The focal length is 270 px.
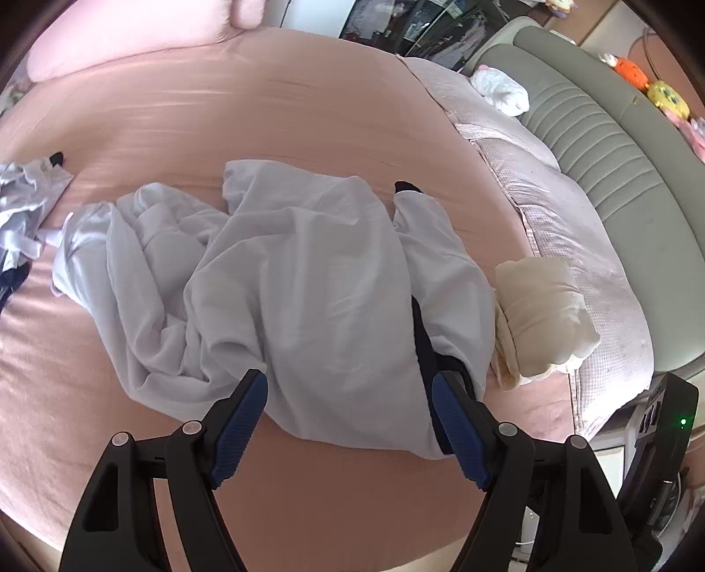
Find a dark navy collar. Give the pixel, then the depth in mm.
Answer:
(425, 343), 175 mm

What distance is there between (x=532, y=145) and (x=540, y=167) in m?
0.126

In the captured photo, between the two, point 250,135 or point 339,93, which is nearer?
point 250,135

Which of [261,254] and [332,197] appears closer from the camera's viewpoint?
[261,254]

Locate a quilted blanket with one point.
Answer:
(560,211)

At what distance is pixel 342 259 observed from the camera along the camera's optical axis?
177 mm

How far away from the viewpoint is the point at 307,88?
371 mm

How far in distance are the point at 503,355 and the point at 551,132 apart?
847 mm

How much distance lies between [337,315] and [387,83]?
651 mm

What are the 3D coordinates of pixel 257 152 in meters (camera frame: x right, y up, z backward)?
(-0.102, 0.169, -0.263)

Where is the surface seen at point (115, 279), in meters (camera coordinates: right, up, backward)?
(-0.156, 0.015, -0.134)

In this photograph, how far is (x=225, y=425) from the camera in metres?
0.073

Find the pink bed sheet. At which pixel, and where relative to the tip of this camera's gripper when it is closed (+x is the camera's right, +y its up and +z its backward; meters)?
[220,123], offset (-0.161, 0.263, -0.136)

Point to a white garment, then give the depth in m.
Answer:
[304, 299], 0.157 m

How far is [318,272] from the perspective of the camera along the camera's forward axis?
168 millimetres

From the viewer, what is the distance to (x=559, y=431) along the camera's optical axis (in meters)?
0.235

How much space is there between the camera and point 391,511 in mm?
159

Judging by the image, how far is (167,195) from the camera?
17.6 centimetres

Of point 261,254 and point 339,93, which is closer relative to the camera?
point 261,254

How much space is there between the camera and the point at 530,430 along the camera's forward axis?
0.721 feet

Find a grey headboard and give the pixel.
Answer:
(617, 145)

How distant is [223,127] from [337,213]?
0.225 metres
